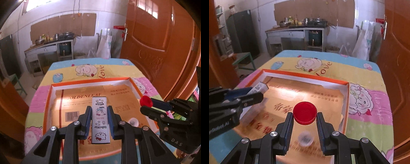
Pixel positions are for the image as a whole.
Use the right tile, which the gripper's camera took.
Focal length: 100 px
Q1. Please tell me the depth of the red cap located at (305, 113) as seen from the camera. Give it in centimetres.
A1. 11.7 cm.

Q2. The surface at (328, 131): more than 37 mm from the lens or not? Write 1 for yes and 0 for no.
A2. 1

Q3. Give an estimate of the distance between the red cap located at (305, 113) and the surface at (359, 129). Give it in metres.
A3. 0.149 m.

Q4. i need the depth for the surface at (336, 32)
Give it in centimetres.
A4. 173.2 cm.

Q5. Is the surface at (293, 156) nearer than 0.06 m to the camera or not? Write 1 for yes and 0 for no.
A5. 0

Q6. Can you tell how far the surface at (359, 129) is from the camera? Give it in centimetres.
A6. 17.8 cm.

